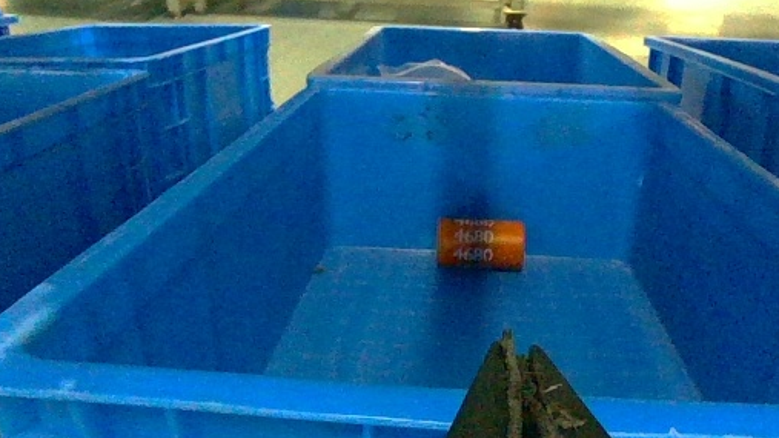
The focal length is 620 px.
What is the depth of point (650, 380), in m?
0.428
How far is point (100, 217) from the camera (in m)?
0.515
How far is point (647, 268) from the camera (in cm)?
53.3
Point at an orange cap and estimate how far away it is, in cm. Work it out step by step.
Location: (481, 245)
Opposite edges: (438, 242), (524, 245)
Apparent span = sqrt((524 - 438)**2 + (245 - 242)**2) = 86 px
Actual span ~ 7.6 cm
Distance = focal length * actual span / apparent span = 620 * 7.6 / 86 = 54.8 cm
